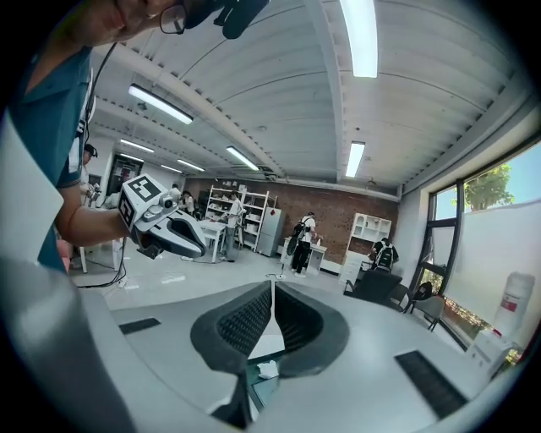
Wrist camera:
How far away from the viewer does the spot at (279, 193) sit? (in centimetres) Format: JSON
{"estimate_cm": 509.5}
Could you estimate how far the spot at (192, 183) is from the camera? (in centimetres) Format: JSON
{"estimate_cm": 727.7}
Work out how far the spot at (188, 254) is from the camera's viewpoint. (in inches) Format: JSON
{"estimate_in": 8.1}
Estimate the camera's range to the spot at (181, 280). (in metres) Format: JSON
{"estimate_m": 1.851}
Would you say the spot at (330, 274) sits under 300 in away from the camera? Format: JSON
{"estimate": true}
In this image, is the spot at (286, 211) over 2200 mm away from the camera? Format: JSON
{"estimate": true}
